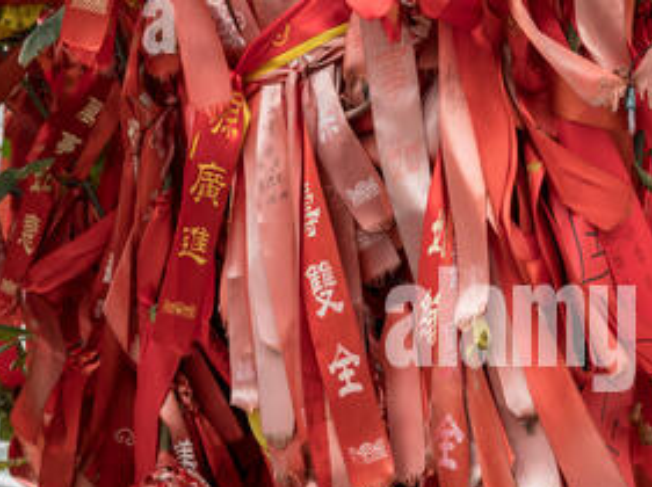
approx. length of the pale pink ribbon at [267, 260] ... 0.3 m
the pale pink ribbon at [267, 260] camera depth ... 1.4 m
